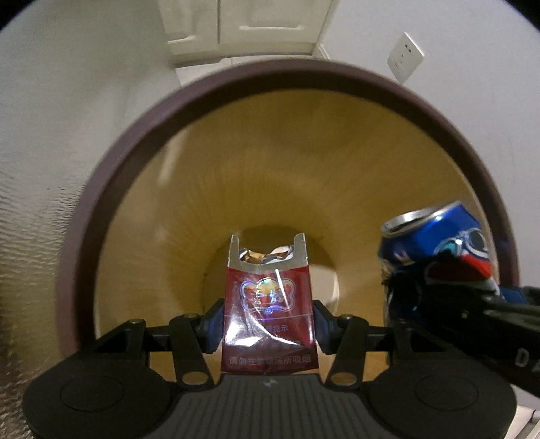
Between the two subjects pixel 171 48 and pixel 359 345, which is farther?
pixel 171 48

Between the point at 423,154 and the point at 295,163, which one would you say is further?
the point at 295,163

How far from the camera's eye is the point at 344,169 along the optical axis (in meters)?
0.162

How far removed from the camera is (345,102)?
0.107 m

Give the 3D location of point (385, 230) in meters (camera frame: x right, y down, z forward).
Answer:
(0.057, -0.007, 0.114)

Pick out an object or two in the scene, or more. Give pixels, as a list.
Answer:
- textured white panel (40, 168)

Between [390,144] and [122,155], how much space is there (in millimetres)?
136

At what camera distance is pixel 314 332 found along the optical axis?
0.122m

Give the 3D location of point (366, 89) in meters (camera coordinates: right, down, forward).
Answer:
(0.046, -0.074, 0.096)

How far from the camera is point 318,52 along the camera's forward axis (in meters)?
0.688

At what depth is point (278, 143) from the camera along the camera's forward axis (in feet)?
0.455

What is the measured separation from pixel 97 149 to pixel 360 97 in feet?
0.754

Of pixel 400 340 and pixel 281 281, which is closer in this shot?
pixel 400 340

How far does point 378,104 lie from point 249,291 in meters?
0.119

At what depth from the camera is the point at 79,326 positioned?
2.95 inches

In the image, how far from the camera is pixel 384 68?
442mm

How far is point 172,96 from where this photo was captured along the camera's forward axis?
0.083m

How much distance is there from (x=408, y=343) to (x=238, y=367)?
0.272 feet
